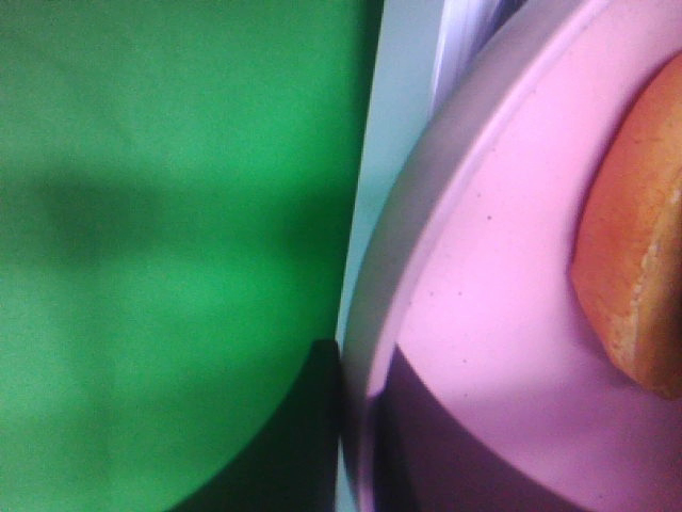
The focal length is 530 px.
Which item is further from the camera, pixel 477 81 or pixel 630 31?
pixel 630 31

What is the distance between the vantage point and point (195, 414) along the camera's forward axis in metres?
0.174

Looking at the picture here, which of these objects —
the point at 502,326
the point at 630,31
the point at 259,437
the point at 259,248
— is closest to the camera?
the point at 259,437

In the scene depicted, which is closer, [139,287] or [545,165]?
[545,165]

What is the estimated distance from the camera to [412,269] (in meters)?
0.084

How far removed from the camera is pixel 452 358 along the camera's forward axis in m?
0.132

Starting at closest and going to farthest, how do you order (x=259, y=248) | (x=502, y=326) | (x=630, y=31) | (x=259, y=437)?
1. (x=259, y=437)
2. (x=630, y=31)
3. (x=502, y=326)
4. (x=259, y=248)

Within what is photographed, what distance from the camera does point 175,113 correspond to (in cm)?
15.0

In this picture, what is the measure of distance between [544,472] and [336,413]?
0.097m

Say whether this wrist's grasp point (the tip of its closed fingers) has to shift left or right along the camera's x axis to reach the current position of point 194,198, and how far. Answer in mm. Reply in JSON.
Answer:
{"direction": "left", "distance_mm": 44}

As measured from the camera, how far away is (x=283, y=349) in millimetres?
188

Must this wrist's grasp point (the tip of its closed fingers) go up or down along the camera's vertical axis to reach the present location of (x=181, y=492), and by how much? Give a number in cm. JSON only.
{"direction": "down", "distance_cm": 5.3}

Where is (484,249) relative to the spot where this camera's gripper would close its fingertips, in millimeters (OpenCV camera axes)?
(34, -28, 7)

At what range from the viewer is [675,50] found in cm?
12.7

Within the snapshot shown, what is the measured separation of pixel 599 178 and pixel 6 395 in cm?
16.5

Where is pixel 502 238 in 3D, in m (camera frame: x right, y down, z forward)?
(0.039, 0.001, 0.130)

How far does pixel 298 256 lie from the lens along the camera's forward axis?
0.596 ft

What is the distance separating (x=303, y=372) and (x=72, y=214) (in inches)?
3.32

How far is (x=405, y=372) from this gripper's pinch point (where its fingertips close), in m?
0.023

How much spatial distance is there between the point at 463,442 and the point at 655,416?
5.03 inches

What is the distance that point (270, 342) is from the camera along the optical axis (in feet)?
0.604

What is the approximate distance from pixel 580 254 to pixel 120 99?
0.128 metres

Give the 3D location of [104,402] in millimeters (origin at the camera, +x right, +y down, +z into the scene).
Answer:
(-69, 49, 158)

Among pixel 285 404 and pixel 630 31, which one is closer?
pixel 285 404

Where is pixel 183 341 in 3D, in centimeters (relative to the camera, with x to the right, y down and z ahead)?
(-4.9, 3.3, 16.7)

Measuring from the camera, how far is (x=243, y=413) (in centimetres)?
18.6

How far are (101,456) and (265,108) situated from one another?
0.115 metres
